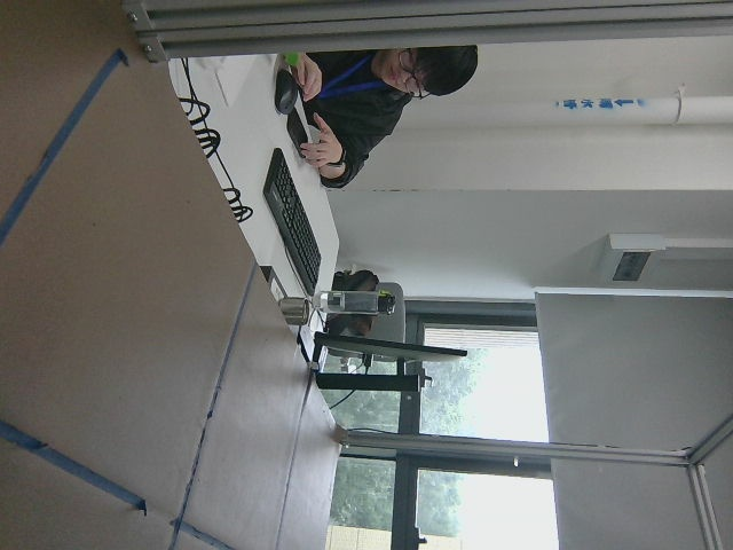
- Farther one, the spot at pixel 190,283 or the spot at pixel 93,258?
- the spot at pixel 190,283
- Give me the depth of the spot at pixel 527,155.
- 255.0 centimetres
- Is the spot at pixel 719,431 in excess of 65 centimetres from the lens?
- yes
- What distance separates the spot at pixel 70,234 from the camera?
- 46.0 centimetres
